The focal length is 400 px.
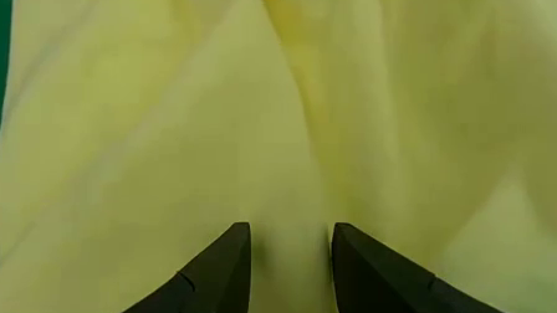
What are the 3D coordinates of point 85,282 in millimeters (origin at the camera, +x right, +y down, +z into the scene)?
(-57, 37, 112)

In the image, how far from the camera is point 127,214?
0.12 metres

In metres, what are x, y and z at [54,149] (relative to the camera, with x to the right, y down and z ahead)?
(-0.072, -0.002, 0.122)

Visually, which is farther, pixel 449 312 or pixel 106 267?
pixel 106 267

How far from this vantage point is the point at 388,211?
0.12 m

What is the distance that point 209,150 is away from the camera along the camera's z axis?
0.12 meters

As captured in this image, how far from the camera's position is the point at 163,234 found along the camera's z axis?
11.7 centimetres

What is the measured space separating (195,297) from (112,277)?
0.208 ft

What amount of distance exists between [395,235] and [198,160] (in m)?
0.06

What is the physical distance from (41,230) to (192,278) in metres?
0.07

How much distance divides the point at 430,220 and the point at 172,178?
7.5 centimetres

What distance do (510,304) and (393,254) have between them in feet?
0.15

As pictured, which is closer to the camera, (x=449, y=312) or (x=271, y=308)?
(x=449, y=312)

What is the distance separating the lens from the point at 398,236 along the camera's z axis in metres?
0.11

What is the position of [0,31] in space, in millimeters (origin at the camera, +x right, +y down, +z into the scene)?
(-127, -57, 174)

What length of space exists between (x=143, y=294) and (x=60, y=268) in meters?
0.03

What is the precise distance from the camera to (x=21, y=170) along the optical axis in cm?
12.0

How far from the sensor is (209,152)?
120mm

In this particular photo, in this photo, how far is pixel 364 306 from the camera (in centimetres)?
8.0

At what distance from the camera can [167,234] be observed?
4.60 inches
